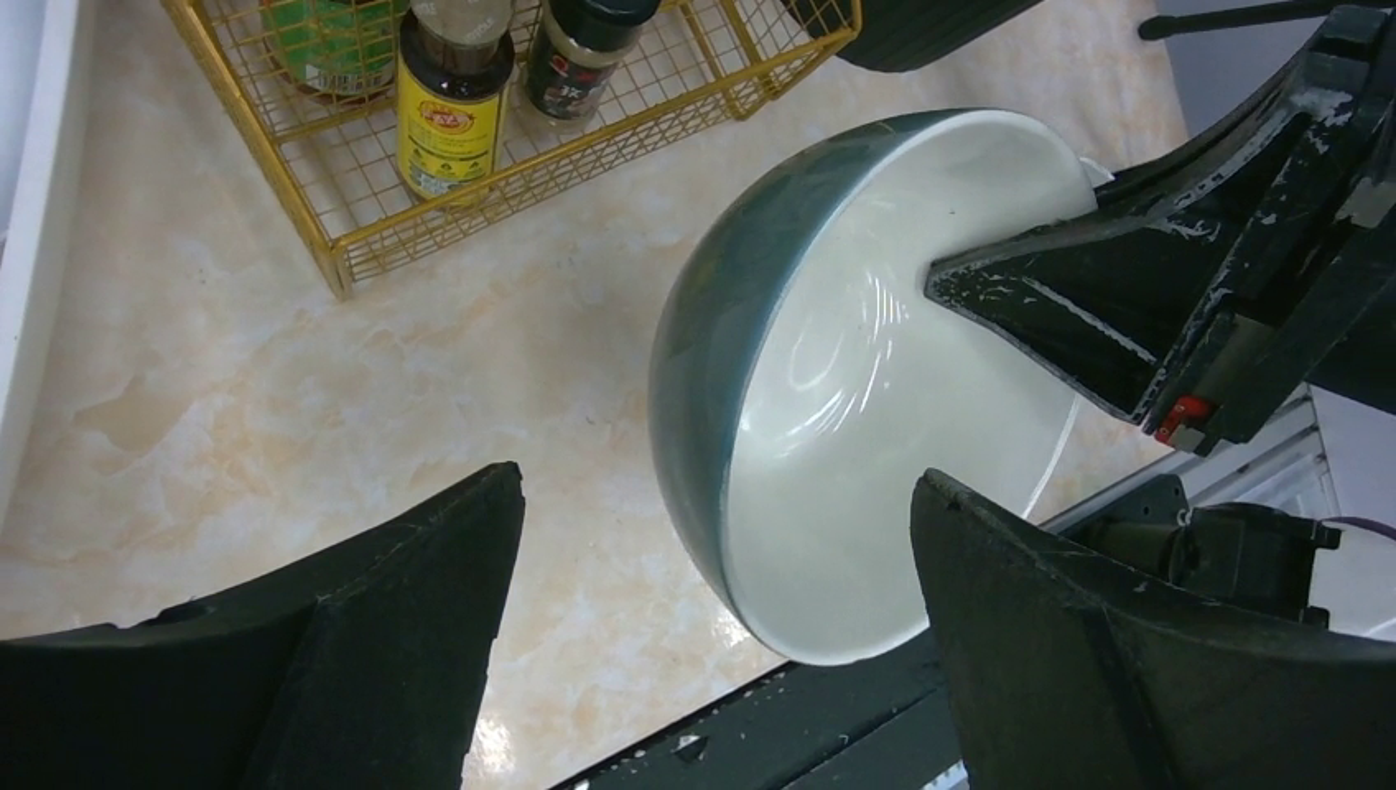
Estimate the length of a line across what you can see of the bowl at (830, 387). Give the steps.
Physical span ≈ 14.0 cm
Opposite edges: (836, 664), (889, 119)
Apparent span = √((889 − 836)² + (664 − 119)²) = 548 px
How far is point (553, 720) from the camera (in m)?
0.375
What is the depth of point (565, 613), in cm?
38.1
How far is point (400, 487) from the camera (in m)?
0.351
